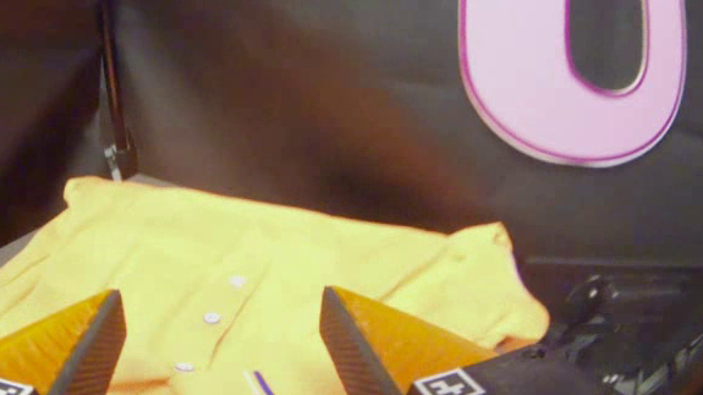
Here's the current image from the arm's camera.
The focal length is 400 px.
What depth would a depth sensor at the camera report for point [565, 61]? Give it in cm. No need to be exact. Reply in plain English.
Maybe 28cm.

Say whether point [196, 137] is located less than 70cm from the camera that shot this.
Yes.

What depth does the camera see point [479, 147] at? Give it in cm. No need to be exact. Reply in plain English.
Point [479, 147] sits about 33cm away.

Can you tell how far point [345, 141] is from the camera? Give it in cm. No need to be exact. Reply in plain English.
Somewhere near 34cm.

